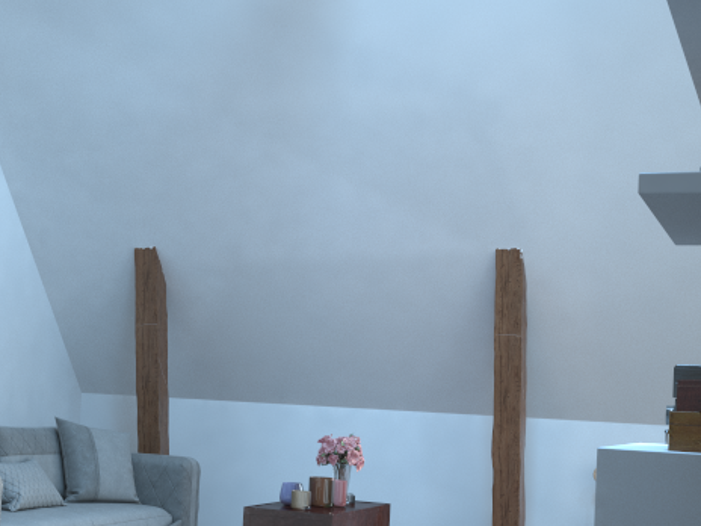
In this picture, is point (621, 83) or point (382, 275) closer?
point (621, 83)

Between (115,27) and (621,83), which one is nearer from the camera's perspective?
(621,83)

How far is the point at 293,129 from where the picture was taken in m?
7.40

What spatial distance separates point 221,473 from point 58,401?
47.2 inches

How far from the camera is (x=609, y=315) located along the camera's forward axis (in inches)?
298

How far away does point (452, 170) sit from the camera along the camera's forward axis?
7.29m

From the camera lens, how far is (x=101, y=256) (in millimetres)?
8301

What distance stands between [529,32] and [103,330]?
350 cm

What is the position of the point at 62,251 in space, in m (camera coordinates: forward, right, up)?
(8.37, -1.82, 0.08)

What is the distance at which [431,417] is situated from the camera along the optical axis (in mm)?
8314

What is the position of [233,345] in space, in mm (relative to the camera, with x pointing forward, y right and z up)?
(8436, -738, -520)

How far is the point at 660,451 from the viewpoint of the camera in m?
3.11

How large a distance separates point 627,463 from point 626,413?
194 inches

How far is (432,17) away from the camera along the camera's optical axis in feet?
22.3

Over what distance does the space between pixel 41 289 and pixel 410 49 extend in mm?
3077

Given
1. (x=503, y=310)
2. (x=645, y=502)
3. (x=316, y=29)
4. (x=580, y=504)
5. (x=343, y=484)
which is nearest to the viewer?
(x=645, y=502)

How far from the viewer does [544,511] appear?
805 centimetres

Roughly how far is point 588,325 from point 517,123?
1311 mm

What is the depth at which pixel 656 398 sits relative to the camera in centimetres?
780

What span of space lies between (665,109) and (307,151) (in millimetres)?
1885

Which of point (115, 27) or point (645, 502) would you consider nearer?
point (645, 502)

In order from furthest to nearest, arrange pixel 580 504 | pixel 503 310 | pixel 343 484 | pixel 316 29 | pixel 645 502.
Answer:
pixel 580 504 > pixel 503 310 > pixel 316 29 > pixel 343 484 > pixel 645 502

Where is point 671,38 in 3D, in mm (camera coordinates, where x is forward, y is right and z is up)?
(6573, 1488, 1045)
